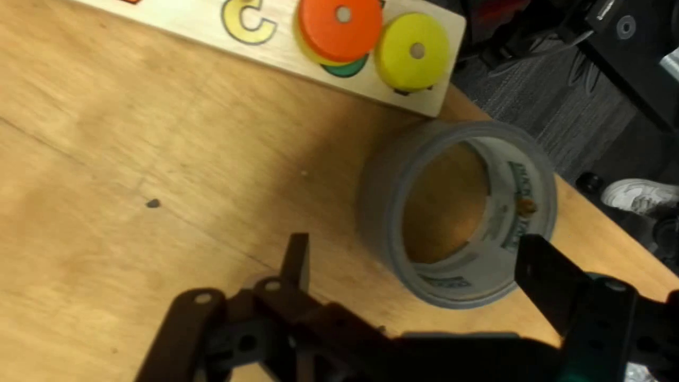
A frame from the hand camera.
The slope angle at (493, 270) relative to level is 86°.
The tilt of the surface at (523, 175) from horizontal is 90°.
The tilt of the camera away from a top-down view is 17°.
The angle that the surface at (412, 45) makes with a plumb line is 87°.
